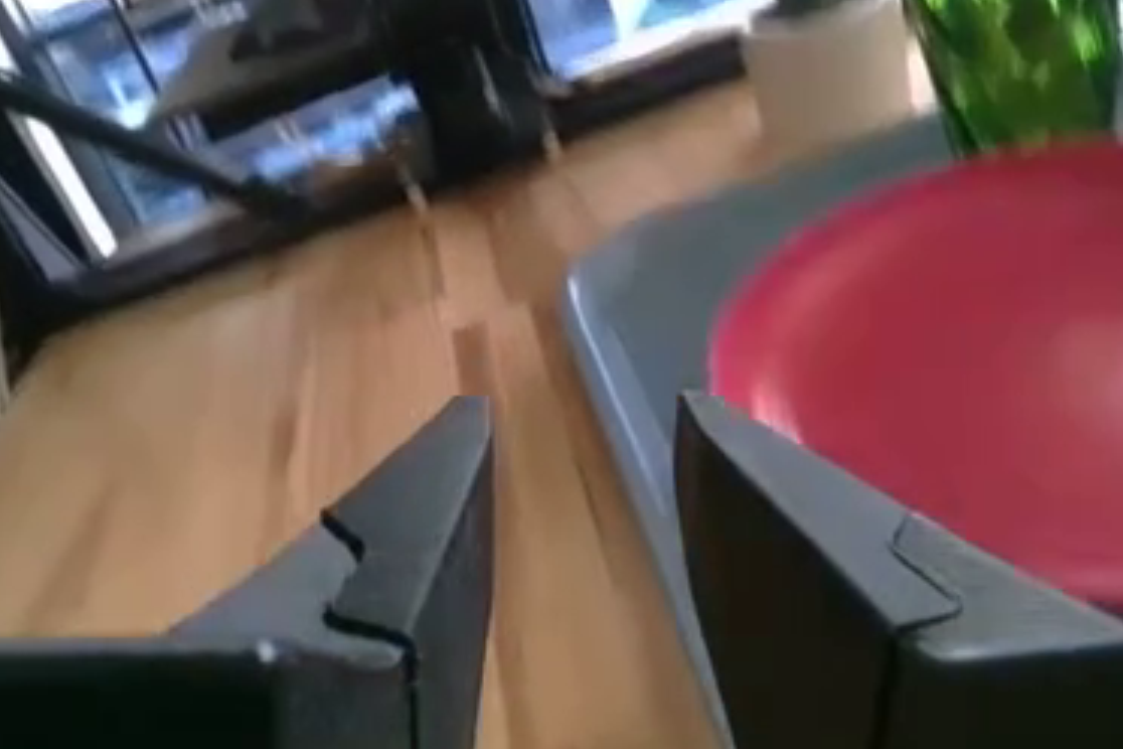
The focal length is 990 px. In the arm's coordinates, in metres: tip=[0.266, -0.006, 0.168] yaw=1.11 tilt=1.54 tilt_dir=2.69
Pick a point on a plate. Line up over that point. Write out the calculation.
Plate: pixel (1103, 339)
Spot straight below the gripper: below the image
Offset right in the image ≈ 0.161 m
Offset up in the image ≈ 0.215 m
Image right, in the arm's axes = (cos(yaw), sin(yaw)) = (cos(1.11), sin(1.11)) = (0.445, 0.896)
Image up, in the arm's axes = (-sin(yaw), cos(yaw)) = (-0.896, 0.445)
Move = offset right × image right + offset up × image up = 0.161 × (0.445, 0.896) + 0.215 × (-0.896, 0.445) = (-0.121, 0.240) m
New position = tip + move = (0.266, -0.006) + (-0.121, 0.240) = (0.145, 0.234) m
Length of the move = √((-0.121)² + 0.240²) = 0.269 m
Lined up before the move (within 0.02 m)? 0.269 ≥ 0.02, so no
